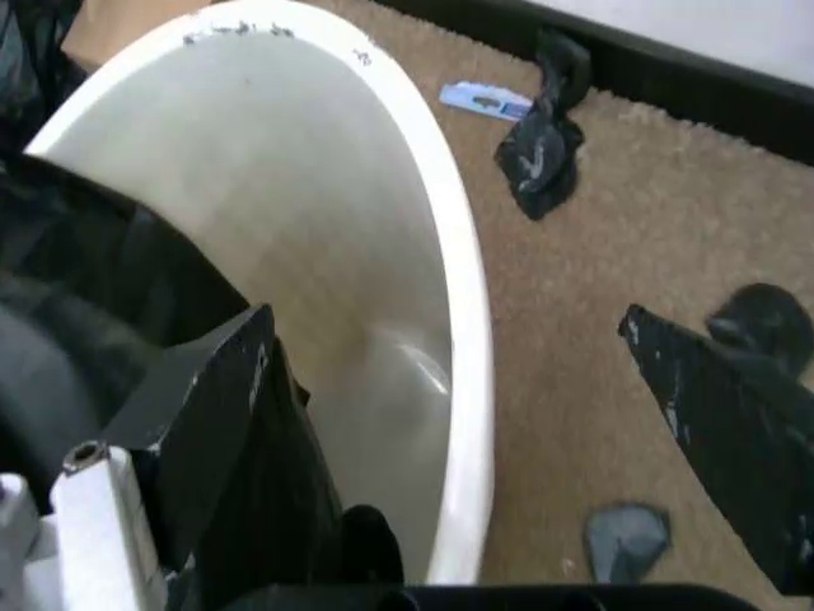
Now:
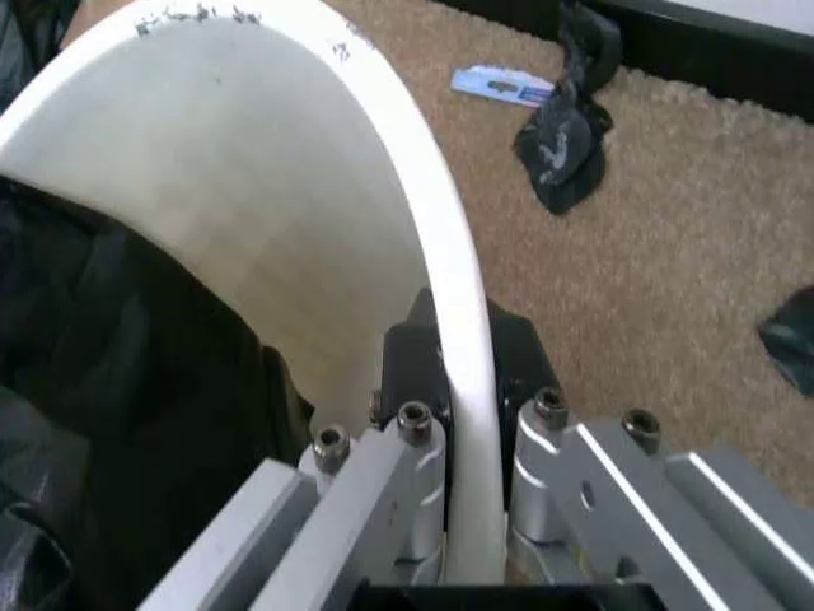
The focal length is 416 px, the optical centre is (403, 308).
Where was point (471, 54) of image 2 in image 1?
[458, 70]
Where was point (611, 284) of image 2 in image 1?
[581, 282]
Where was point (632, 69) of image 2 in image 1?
[602, 90]
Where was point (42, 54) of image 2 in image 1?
[42, 51]
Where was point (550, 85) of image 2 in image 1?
[528, 102]
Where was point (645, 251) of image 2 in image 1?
[611, 253]
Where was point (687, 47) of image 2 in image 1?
[648, 73]
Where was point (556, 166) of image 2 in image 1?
[534, 175]
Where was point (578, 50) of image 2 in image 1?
[553, 71]
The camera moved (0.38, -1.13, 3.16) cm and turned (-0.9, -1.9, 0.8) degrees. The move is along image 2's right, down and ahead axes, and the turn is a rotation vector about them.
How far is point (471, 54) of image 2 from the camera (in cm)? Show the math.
Match in image 1: (458, 70)
Lens distortion: small, but non-square pixels can throw off triangulation
Depth ~ 43.4 cm
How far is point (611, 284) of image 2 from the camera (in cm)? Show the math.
Match in image 1: (581, 282)
Lens distortion: small
With the camera's turn undone = (581, 282) rotated by (0.9, 1.9, -0.8) degrees = (597, 272)
Shift in x = 597 - 611 = -14 px
Pixels from centre = 597 - 403 = 194 px
Depth = (focal length * move right - pixels from centre * move ahead) / shift = (416 * 0.38 - 194 * 3.16) / (-14) = (158.08 - 613.04) / (-14) = -454.96 / (-14) = 32.5 cm
